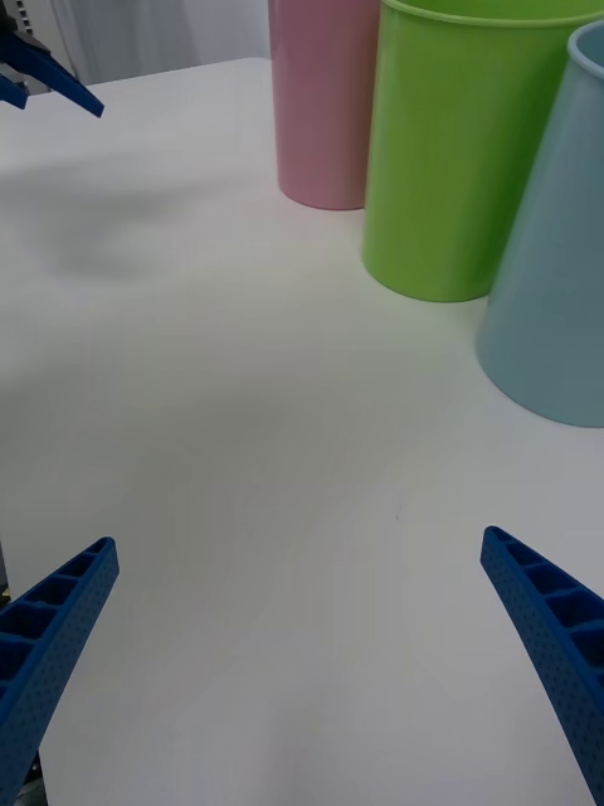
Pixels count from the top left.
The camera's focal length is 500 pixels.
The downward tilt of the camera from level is 50 deg.
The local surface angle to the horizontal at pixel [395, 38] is 83 deg.
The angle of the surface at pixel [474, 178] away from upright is 3 deg.
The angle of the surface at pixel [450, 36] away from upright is 9 deg.
